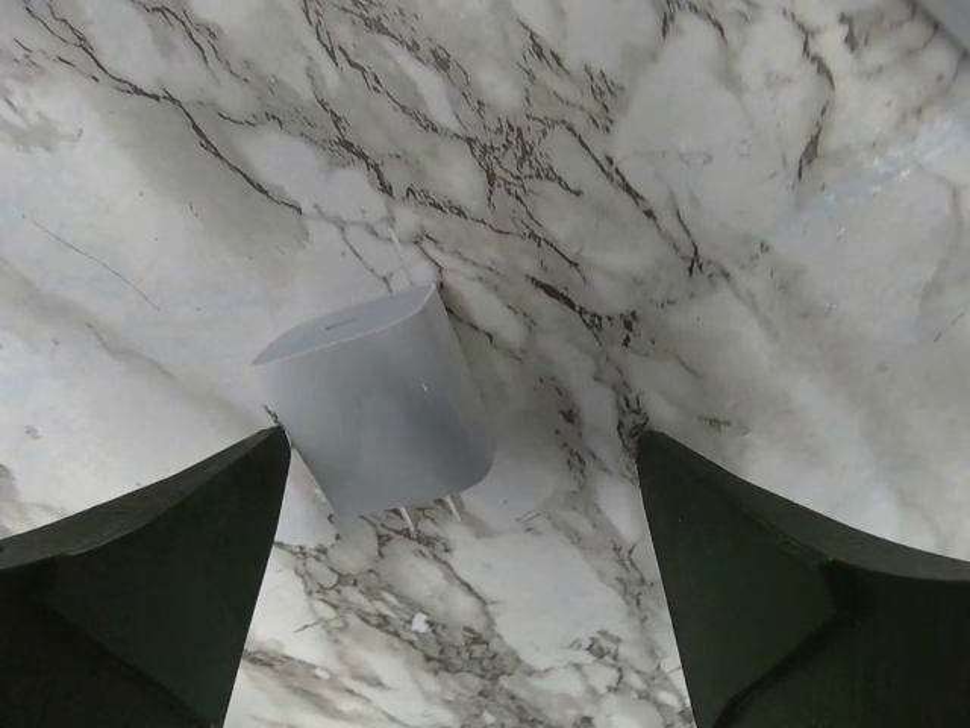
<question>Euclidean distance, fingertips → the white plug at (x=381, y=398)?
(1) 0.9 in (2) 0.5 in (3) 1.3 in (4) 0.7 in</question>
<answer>3</answer>
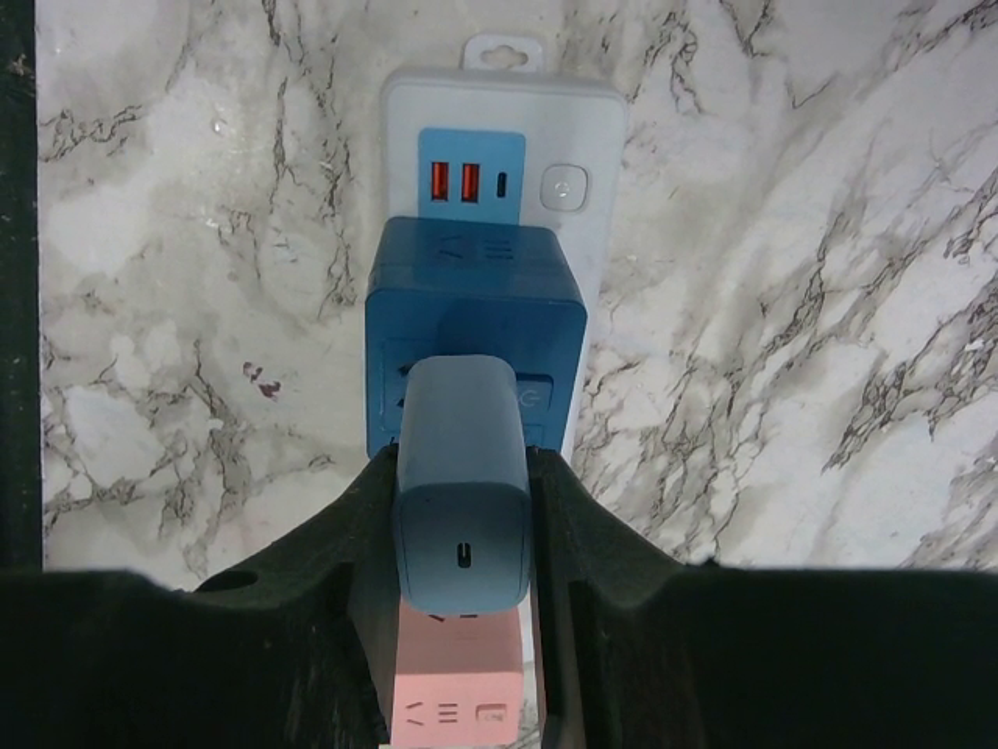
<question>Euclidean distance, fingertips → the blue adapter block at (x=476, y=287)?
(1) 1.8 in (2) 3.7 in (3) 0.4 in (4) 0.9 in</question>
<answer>1</answer>
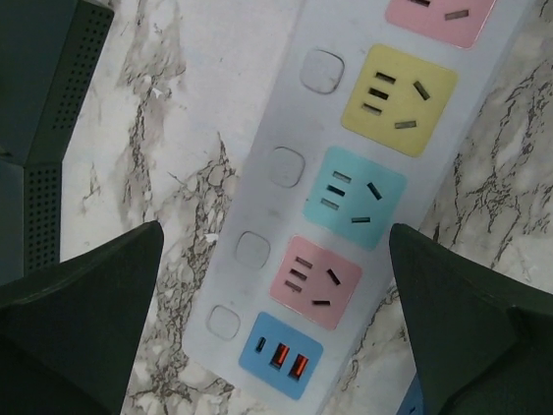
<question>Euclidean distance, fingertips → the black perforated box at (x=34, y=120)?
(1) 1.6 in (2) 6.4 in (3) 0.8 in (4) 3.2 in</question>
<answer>2</answer>
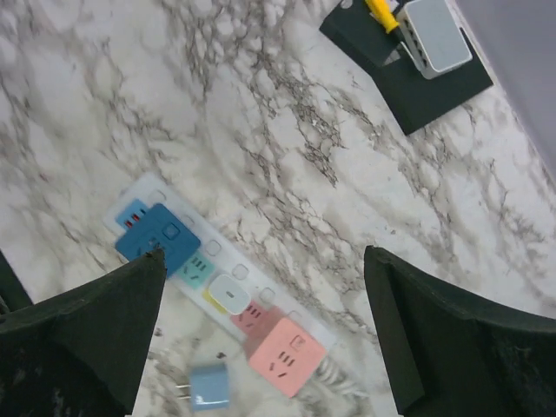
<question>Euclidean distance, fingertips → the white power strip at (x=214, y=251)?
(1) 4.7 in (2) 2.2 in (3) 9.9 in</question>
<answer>3</answer>
